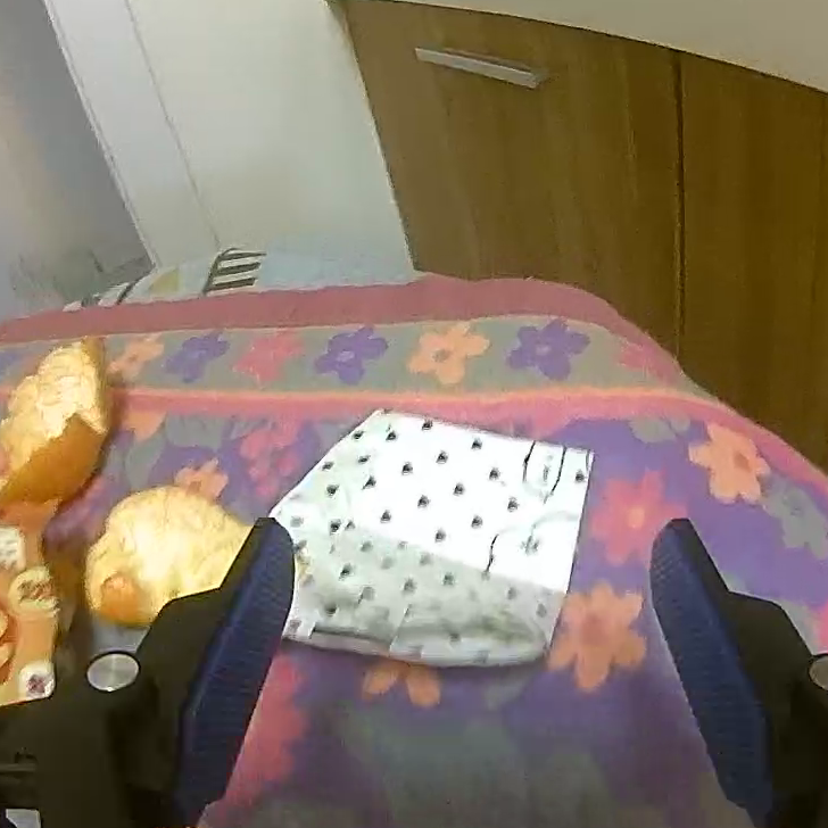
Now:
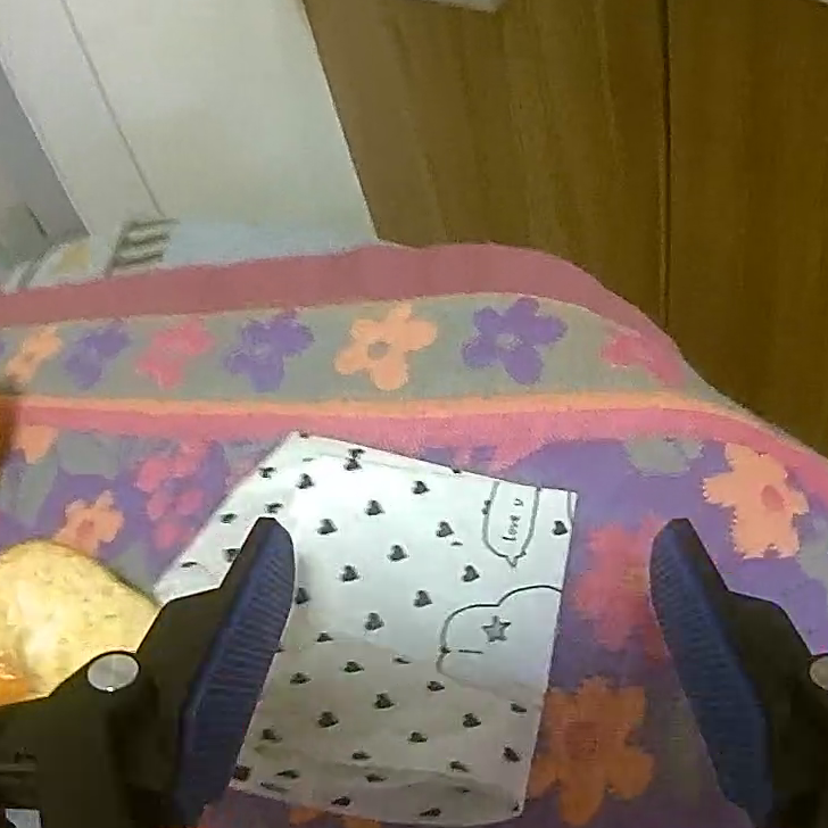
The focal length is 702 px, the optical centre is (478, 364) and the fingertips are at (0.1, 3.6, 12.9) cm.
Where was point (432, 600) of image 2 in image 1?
[483, 523]
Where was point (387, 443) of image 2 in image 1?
[449, 419]
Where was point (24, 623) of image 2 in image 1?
[139, 555]
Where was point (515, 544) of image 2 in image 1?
[546, 486]
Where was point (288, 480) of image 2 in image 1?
[374, 440]
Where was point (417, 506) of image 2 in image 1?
[474, 457]
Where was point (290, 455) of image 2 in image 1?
[375, 424]
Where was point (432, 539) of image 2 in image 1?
[485, 480]
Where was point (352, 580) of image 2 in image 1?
[423, 509]
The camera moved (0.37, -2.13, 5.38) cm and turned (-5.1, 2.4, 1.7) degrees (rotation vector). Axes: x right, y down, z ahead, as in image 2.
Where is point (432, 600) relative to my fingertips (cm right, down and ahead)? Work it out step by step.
In image 1: (483, 523)
Lens distortion: small
Without the rotation = (483, 523) rotated by (5.1, -2.4, -1.7) degrees = (457, 459)
Shift in y = 459 - 600 = -141 px
Pixels from centre = 459 - 364 = 95 px
Depth = (focal length · move down - pixels from centre · move ahead) / shift = (702 · (-2.13) - 95 · 5.38) / (-141) = (-1495.26 - 511.1) / (-141) = -2006.36 / (-141) = 14.2 cm
Right of the camera ≈ -1.0 cm
Down from the camera ≈ 5.0 cm
Offset = (right, down, depth) - fingertips = (-1.0, 5.0, 14.2) - (0.1, 3.6, 12.9) = (-1.1, 1.4, 1.3) cm
Is that point where the fingertips would close? maybe
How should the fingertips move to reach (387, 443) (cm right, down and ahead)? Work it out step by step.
In image 1: (449, 419)
Lens distortion: small
Without the rotation = (449, 419) rotated by (5.1, -2.4, -1.7) degrees = (420, 358)
Shift in y = 358 - 443 = -85 px
Pixels from centre = 358 - 364 = -6 px
Depth = (focal length · move down - pixels from centre · move ahead) / shift = (702 · (-2.13) - (-6) · 5.38) / (-85) = (-1495.26 - (-32.28)) / (-85) = -1462.98 / (-85) = 17.2 cm
Right of the camera = (x - centre x) · depth / focal length = (387 - 478) · 17.2 / 702 = -2.2 cm
Down from the camera = (y - centre y) · depth / focal length = (443 - 364) · 17.2 / 702 = 1.9 cm
Offset = (right, down, depth) - fingertips = (-2.2, 1.9, 17.2) - (0.1, 3.6, 12.9) = (-2.3, -1.7, 4.3) cm
Is that point where the fingertips would close? no
